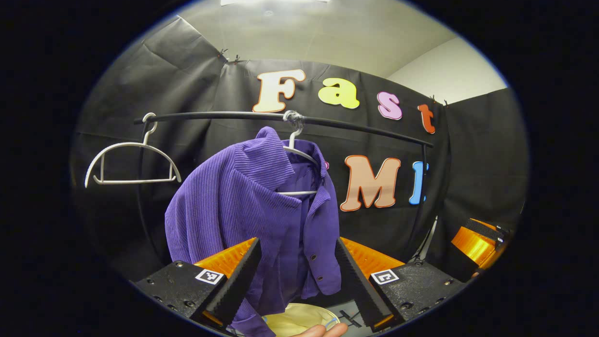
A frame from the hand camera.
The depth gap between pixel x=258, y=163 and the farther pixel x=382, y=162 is 18.6 inches.
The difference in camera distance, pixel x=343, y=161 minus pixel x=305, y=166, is 13.1 inches.
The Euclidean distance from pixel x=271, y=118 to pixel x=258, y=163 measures 5.5 inches.
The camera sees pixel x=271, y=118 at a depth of 11.4 inches.
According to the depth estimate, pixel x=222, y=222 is 6.5 inches from the camera.
